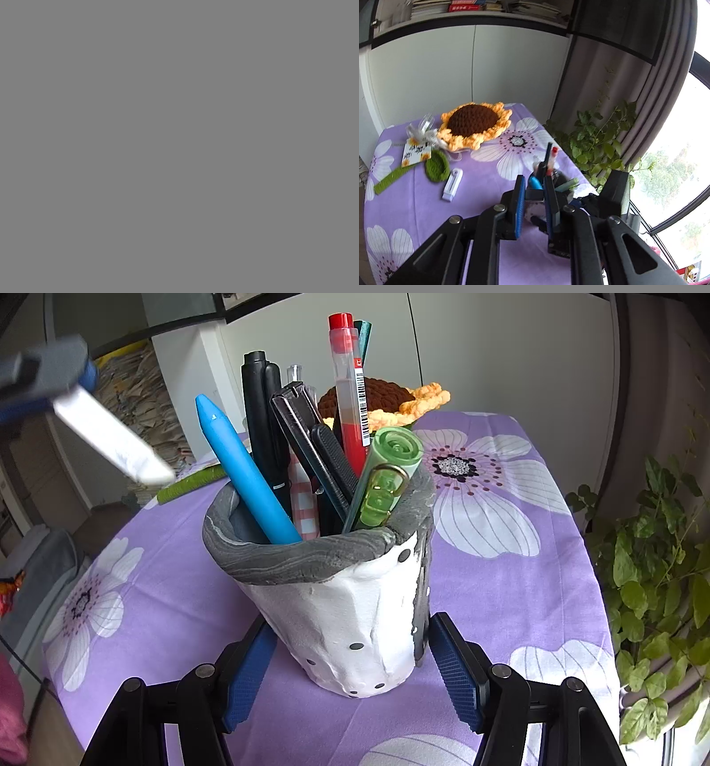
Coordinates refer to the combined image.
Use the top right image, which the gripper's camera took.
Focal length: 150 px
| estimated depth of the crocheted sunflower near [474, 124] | 12.7 in |
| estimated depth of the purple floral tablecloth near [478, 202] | 10.3 in |
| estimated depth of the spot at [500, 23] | 19.0 in |
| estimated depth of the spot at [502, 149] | 15.0 in |
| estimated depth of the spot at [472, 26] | 16.8 in |
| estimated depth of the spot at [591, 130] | 22.6 in |
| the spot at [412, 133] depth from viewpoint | 10.7 in |
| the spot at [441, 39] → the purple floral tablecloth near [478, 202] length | 24.1 in |
